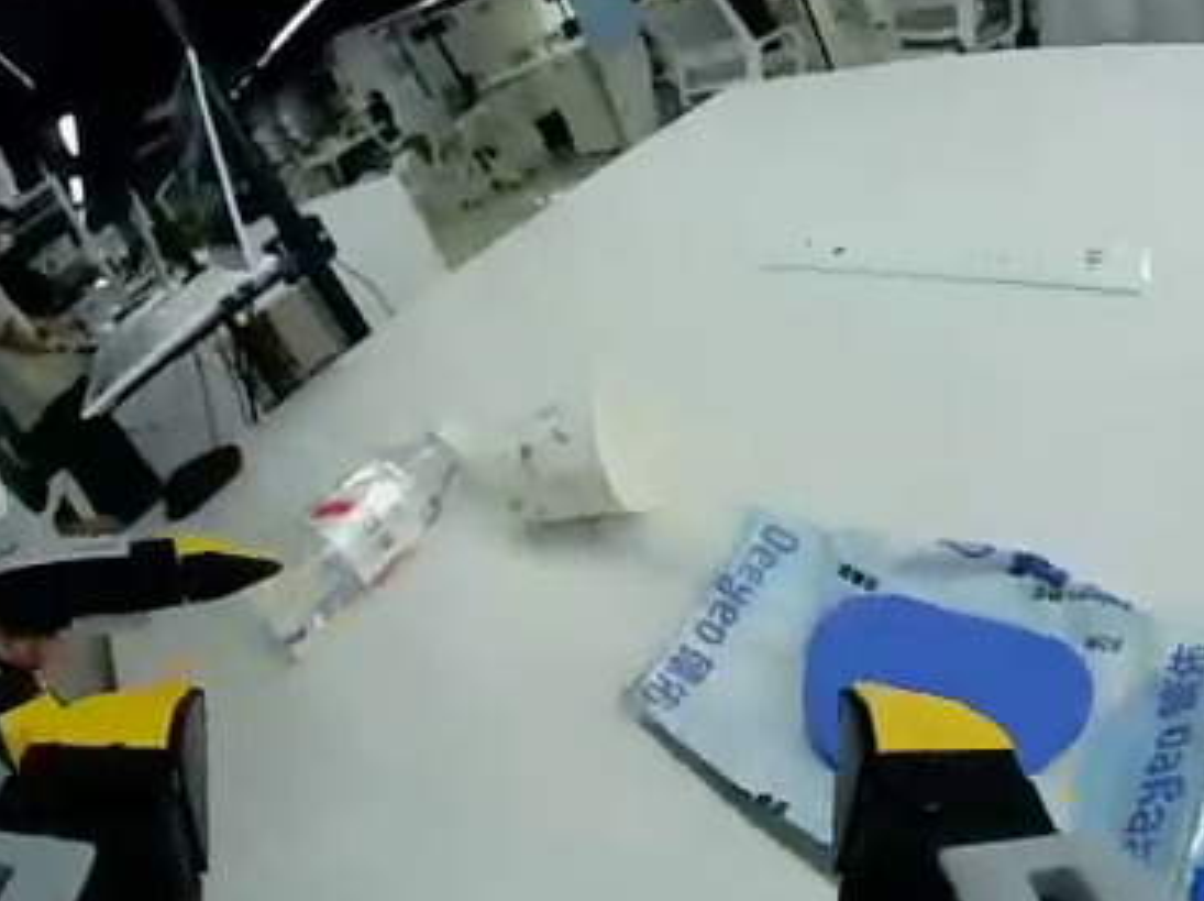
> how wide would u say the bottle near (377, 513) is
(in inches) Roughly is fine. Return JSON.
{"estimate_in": 2}
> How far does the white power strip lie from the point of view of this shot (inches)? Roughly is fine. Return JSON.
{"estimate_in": 14}
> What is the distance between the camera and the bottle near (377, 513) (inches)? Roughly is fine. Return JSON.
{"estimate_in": 15}
